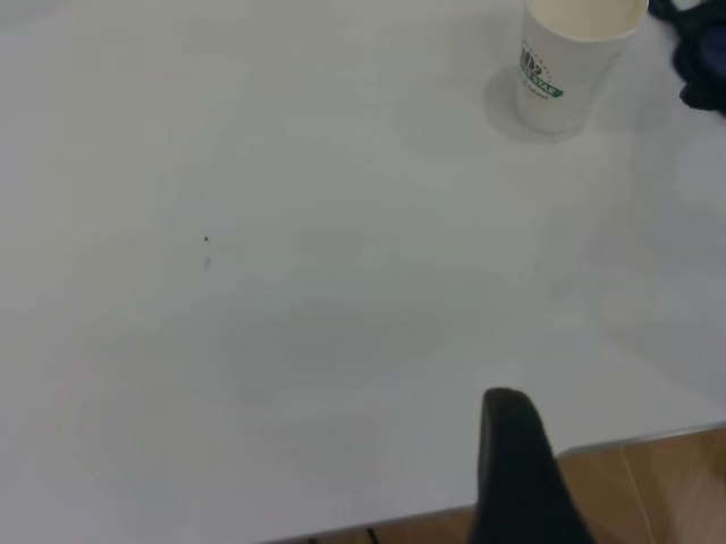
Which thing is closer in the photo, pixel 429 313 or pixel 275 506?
pixel 275 506

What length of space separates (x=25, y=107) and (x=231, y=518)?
0.400 metres

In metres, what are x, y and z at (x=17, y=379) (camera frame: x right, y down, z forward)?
(-0.248, 0.070, 0.494)

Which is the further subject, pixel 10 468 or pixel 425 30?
pixel 425 30

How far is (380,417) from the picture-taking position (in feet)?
1.570

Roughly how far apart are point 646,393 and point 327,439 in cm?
22.2

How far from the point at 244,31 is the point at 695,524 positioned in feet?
3.912

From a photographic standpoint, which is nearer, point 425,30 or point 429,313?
point 429,313

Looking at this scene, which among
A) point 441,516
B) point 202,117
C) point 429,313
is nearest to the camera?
point 441,516

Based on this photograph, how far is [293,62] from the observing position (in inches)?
24.65

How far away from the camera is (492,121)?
59.4 centimetres

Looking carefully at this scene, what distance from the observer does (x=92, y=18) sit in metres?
0.653

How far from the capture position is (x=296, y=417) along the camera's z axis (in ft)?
1.572

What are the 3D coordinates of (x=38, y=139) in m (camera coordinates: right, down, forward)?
(-0.279, -0.118, 0.589)

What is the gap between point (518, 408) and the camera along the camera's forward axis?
0.386 feet

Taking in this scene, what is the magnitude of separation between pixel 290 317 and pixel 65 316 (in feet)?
0.543

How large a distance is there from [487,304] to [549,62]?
17.8 centimetres

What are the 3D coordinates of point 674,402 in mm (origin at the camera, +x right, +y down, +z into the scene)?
(208, 84, 481)

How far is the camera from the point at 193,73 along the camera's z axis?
62.1cm

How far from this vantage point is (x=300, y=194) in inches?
22.16

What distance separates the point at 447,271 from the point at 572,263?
0.095 metres

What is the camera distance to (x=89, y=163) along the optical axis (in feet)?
1.895

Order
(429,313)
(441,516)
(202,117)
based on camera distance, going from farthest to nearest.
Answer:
(202,117) > (429,313) > (441,516)
